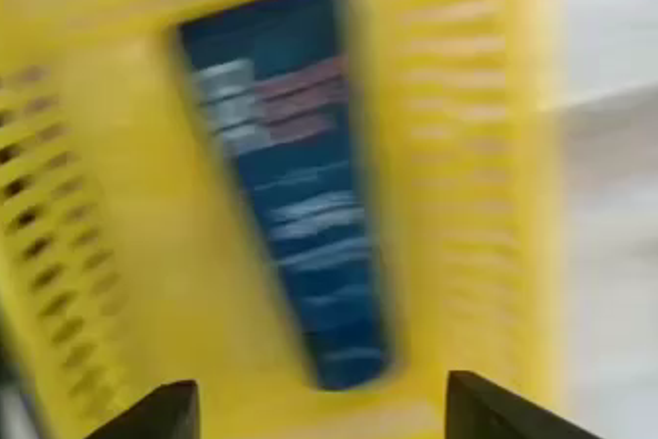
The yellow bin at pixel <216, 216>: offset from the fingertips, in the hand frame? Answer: Left: 2 cm, up: 1 cm, forward: 8 cm
